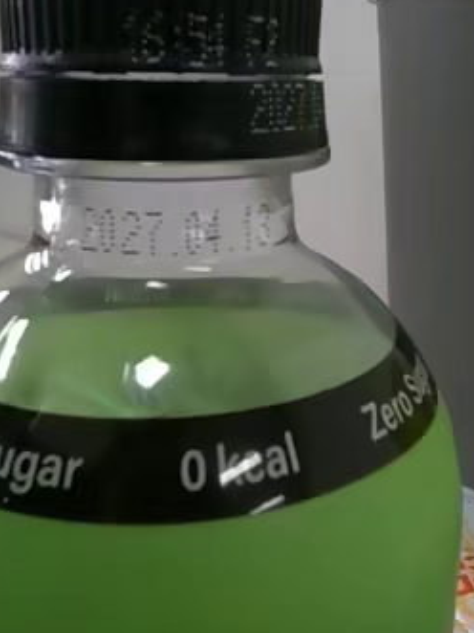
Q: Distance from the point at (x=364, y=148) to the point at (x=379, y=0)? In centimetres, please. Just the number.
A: 20.3
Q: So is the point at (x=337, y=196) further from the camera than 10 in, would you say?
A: yes
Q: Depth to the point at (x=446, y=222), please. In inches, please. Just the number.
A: 12.8
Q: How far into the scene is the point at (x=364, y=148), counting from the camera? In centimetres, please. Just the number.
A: 53.2
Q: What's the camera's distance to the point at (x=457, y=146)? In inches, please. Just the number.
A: 12.1
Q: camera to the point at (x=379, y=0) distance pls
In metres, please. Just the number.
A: 0.332
